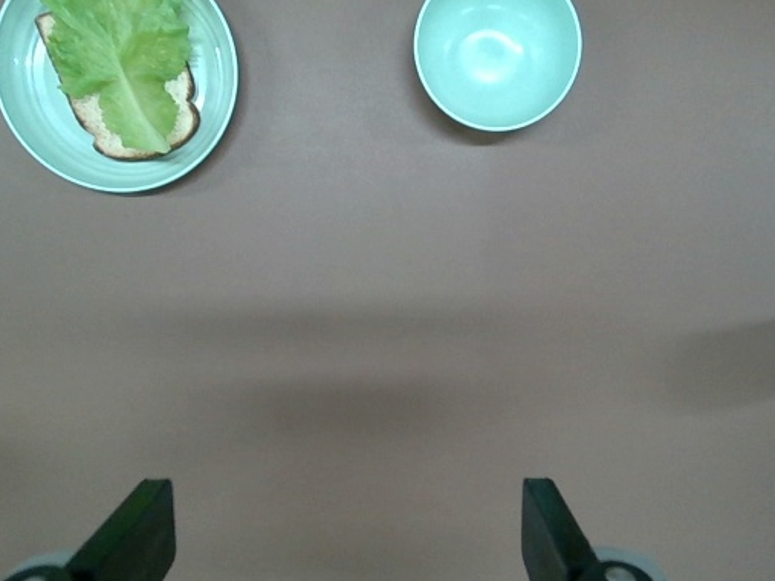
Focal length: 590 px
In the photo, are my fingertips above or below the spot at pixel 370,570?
Above.
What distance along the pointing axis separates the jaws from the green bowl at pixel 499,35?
0.366 meters.
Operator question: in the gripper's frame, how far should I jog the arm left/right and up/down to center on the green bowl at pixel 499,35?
Right: 0.106 meters, up: 0.231 meters.
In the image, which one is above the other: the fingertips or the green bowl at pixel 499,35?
The green bowl at pixel 499,35.
